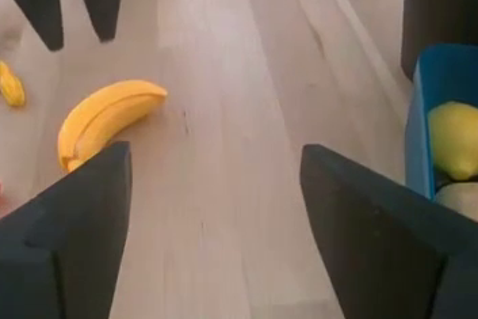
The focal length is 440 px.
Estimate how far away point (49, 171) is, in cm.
32.3
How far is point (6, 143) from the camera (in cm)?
34.9
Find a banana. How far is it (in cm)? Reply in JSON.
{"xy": [126, 101], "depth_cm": 32.7}
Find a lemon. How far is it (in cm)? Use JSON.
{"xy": [463, 132], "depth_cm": 25.6}
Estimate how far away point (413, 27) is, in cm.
31.2
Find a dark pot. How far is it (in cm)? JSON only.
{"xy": [451, 15], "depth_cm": 27.2}
